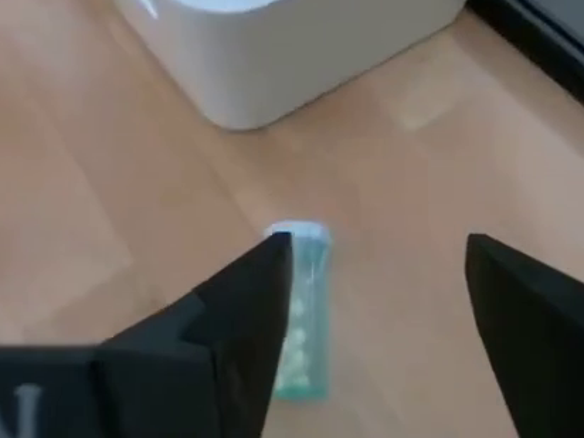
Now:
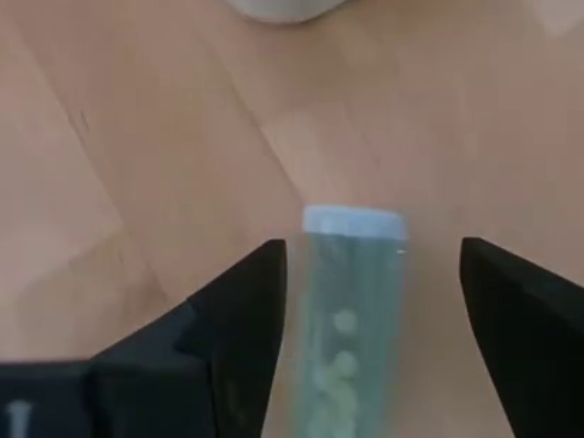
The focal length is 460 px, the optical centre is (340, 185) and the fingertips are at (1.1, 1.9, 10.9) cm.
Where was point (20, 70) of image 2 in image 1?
[57, 160]
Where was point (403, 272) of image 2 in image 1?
[331, 280]
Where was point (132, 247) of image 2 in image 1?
[141, 275]
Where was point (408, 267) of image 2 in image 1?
[334, 281]
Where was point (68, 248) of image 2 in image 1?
[91, 278]
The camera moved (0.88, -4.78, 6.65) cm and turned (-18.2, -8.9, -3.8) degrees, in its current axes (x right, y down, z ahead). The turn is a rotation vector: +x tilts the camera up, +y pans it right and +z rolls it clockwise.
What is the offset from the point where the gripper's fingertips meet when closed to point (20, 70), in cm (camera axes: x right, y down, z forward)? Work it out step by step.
Same point in image 1: (57, 160)
Lens distortion: small
Corrected for the turn = (57, 160) rotated by (18.2, 8.9, 3.8) degrees = (138, -3)
Disparity in x = 138 - 20 = 118 px
Pixels from centre = 138 - 340 = -202 px
Depth = (focal length * move right - pixels from centre * move ahead) / disparity = (460 * 0.88 - (-202) * 6.65) / 118 = (404.8 - (-1343.3)) / 118 = 1748.1 / 118 = 14.8 cm
Right of the camera: about -10.5 cm
Down from the camera: about -3.7 cm
Offset = (right, down, depth) - fingertips = (-10.5, -3.7, 14.8) - (1.1, 1.9, 10.9) = (-11.6, -5.6, 3.9) cm
If I closed now, would that point be between the fingertips? no
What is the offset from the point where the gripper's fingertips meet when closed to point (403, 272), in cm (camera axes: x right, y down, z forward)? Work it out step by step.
Same point in image 1: (331, 280)
Lens distortion: small
Corrected for the turn = (331, 280) rotated by (18.2, 8.9, 3.8) degrees = (402, 134)
Disparity in y = 134 - 272 = -138 px
Pixels from centre = 134 - 185 = -51 px
Depth = (focal length * move down - pixels from centre * move ahead) / disparity = (460 * (-4.78) - (-51) * 6.65) / (-138) = (-2198.8 - (-339.15)) / (-138) = -1859.65 / (-138) = 13.5 cm
Right of the camera = (x - centre x) * depth / focal length = (403 - 340) * 13.5 / 460 = 1.8 cm
Down from the camera = (y - centre y) * depth / focal length = (272 - 185) * 13.5 / 460 = 2.6 cm
Offset = (right, down, depth) - fingertips = (1.8, 2.6, 13.5) - (1.1, 1.9, 10.9) = (0.7, 0.7, 2.6) cm
If I closed now, would that point be between the fingertips? no
